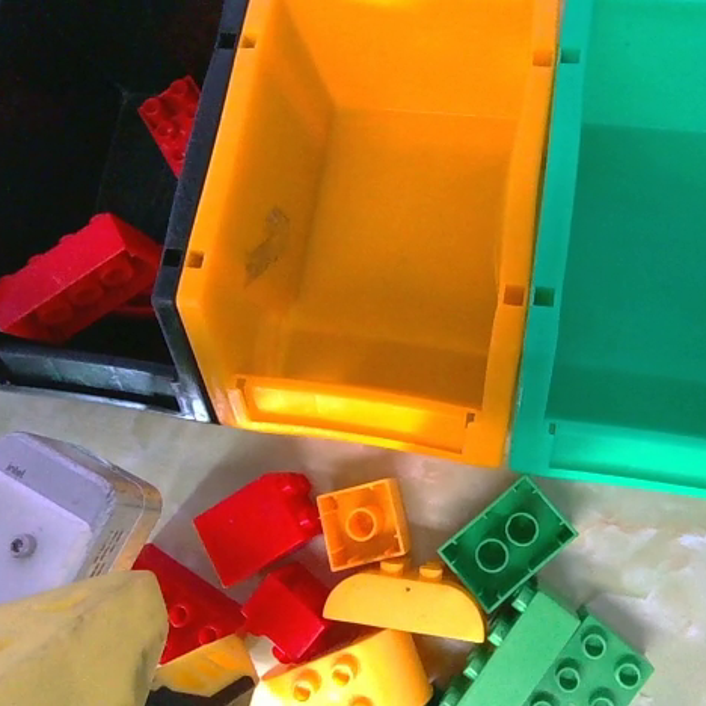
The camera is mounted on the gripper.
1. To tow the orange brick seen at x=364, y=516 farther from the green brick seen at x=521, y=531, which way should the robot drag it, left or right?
left
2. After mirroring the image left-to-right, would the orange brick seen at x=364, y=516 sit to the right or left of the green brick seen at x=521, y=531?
right
